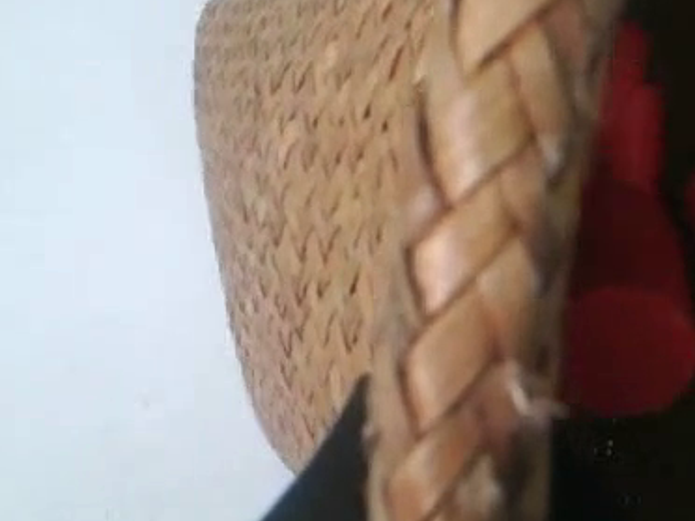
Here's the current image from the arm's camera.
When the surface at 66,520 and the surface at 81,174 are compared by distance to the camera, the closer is the surface at 66,520.
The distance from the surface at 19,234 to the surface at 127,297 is 7.4 centimeters.
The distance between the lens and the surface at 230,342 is 48.6 centimeters.
